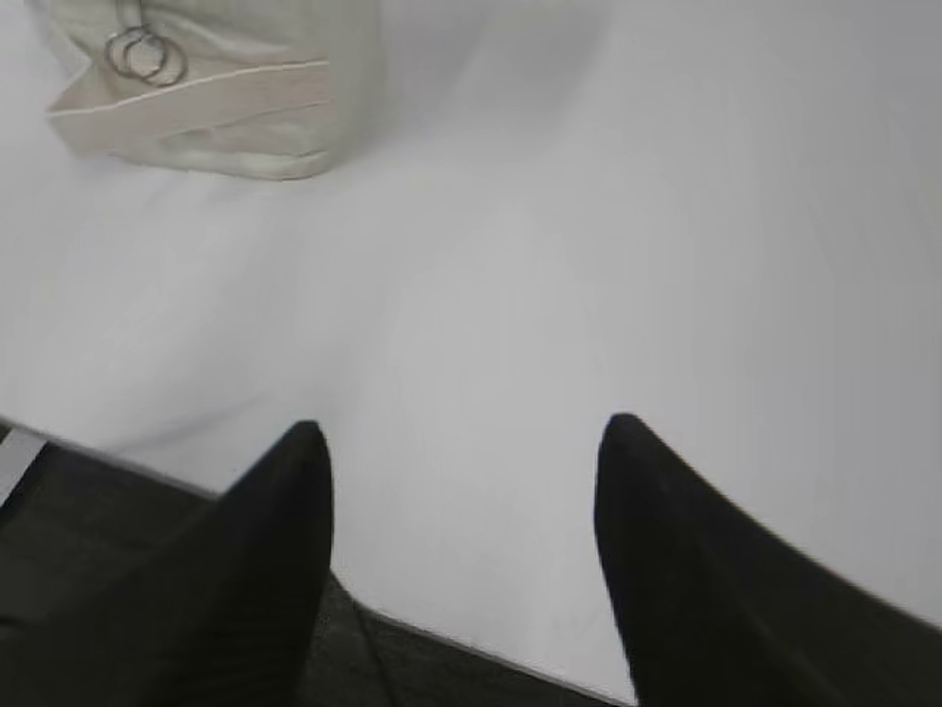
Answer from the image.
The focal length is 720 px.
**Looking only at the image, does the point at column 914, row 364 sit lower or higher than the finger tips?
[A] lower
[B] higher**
B

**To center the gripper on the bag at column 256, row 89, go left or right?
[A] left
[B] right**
A

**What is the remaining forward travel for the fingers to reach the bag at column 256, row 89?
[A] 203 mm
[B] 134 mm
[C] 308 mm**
C

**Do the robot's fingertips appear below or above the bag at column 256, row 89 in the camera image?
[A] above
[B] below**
B

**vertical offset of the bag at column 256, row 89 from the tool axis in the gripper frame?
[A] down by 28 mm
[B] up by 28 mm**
B

